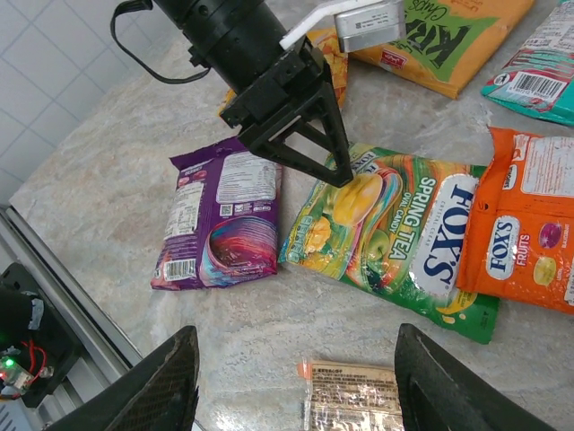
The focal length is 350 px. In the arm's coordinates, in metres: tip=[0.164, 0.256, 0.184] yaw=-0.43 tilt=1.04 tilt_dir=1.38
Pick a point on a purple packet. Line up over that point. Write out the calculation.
Purple packet: pixel (224, 220)
Where the gripper would land: (390, 390)
Gap right in the picture ~ -0.129 m
Gap up in the picture ~ 0.144 m
Picture right, in the arm's axes = (cos(yaw), sin(yaw)) = (cos(-0.43), sin(-0.43)) = (0.909, -0.417)
Picture up, in the arm's axes = (-sin(yaw), cos(yaw)) = (0.417, 0.909)
Move = gap right * picture right + gap up * picture up = -0.129 * (0.909, -0.417) + 0.144 * (0.417, 0.909) = (-0.057, 0.185) m
Target = tip + move = (0.164, 0.256) + (-0.057, 0.185) = (0.107, 0.441) m
Distance to move = sqrt((-0.057)**2 + 0.185**2) = 0.194 m
Lined up before moving (within 0.02 m)? 0.194 >= 0.02, so no
